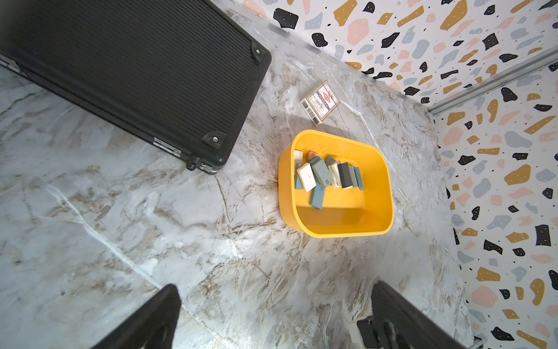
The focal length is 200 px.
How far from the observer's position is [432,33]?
0.468 meters

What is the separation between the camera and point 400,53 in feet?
1.706

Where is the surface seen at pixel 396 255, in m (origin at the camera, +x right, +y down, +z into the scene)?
(0.292, 0.167, 0.474)

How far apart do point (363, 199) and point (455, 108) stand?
0.587 metres

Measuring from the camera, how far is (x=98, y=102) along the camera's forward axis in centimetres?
20.6

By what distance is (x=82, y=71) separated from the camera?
0.648 ft

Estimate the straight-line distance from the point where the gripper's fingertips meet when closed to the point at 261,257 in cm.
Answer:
22.5

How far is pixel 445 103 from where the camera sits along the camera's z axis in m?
0.703

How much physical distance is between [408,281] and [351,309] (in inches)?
8.06

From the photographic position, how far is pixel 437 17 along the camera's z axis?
43.4cm

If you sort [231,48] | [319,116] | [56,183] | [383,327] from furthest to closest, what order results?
[319,116], [231,48], [56,183], [383,327]

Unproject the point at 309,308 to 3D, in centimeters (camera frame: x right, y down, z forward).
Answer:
(5.7, 20.3, 33.6)

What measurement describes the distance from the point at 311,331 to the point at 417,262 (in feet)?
1.179

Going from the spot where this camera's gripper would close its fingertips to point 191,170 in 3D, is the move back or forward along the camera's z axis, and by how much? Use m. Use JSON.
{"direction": "forward", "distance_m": 0.174}

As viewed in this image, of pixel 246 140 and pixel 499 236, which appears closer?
pixel 246 140

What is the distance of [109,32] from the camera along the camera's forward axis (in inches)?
8.40

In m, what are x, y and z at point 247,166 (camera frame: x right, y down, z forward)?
(-0.048, -0.023, 0.327)

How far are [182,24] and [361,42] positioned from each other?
0.431 metres

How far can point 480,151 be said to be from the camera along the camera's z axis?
0.637 metres

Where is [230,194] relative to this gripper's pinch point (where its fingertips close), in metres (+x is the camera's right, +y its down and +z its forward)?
(-0.071, -0.032, 0.209)

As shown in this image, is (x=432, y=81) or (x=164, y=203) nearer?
(x=164, y=203)

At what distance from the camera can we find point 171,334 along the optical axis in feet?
0.284

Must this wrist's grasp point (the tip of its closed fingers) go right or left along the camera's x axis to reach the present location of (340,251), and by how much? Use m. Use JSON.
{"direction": "right", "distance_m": 0.127}

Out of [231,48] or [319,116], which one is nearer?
[231,48]

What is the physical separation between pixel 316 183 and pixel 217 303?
23.8 cm

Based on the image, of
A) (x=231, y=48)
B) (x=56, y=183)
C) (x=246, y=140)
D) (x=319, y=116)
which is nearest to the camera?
(x=56, y=183)

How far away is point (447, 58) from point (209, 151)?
68.4 cm
